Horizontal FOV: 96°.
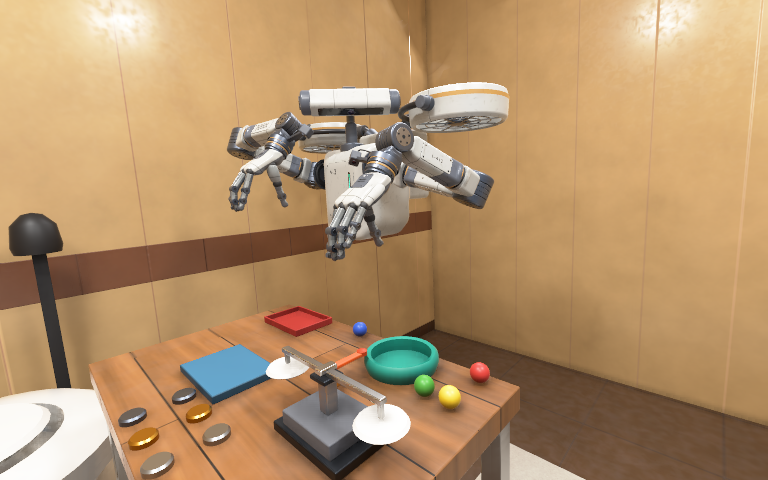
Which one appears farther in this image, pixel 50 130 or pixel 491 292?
pixel 491 292

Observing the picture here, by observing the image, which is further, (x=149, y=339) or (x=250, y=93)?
(x=250, y=93)

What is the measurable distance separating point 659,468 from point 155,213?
2.121 metres

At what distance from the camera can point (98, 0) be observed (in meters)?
1.147

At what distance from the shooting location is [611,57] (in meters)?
1.682

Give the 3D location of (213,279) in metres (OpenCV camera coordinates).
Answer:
(-0.725, 0.168, 1.466)

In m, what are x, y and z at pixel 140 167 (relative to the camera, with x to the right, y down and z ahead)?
(-0.889, -0.265, 1.258)

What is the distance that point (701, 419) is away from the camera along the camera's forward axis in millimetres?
1539

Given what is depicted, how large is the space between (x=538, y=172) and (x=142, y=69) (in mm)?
1928

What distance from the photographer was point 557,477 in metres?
1.247

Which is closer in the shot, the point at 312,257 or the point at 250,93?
the point at 250,93

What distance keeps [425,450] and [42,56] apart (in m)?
1.519

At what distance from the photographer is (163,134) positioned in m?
1.303

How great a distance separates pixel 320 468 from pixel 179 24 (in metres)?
1.605

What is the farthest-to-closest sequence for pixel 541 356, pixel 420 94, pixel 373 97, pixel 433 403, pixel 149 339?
pixel 541 356 → pixel 149 339 → pixel 373 97 → pixel 420 94 → pixel 433 403

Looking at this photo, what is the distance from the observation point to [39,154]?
1.069 metres

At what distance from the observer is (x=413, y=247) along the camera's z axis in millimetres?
2428

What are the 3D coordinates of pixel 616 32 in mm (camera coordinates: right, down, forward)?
(1117, -997, 1656)

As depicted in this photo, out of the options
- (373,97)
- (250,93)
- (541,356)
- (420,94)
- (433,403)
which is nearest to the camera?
(433,403)

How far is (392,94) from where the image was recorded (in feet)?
3.448

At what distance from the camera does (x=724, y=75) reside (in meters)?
1.428

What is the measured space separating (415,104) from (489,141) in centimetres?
140.5

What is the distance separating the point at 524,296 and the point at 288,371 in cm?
199.0
